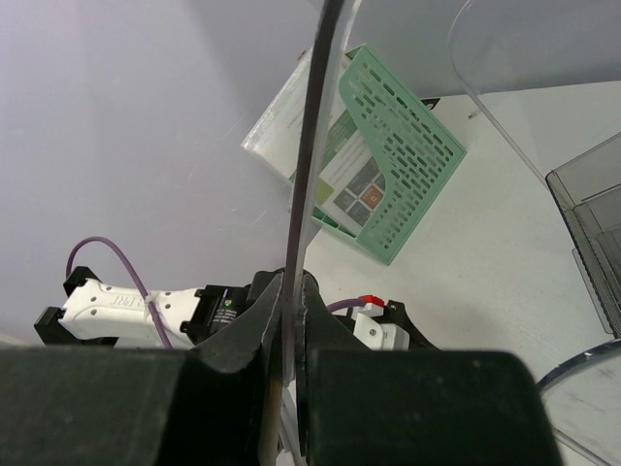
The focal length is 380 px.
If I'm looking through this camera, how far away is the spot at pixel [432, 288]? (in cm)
58.1cm
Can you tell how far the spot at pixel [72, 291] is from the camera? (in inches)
19.2in
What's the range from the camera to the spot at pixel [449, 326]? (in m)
0.518m
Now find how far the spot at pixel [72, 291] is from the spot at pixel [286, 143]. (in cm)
39.9cm
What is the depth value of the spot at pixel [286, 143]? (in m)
0.668m
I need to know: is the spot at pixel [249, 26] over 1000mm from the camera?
No
